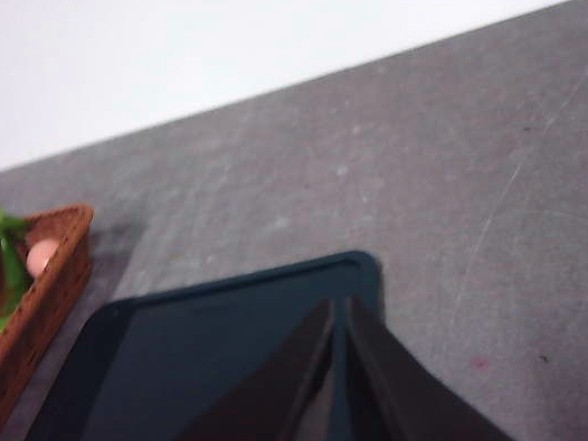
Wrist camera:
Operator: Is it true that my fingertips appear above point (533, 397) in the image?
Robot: Yes
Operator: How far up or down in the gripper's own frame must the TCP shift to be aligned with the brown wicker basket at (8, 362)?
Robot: Down 18.8 centimetres
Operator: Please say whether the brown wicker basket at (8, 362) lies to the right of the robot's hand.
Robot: No
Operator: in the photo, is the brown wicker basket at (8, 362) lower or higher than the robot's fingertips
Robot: Lower
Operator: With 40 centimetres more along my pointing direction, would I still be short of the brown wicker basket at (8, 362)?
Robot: No
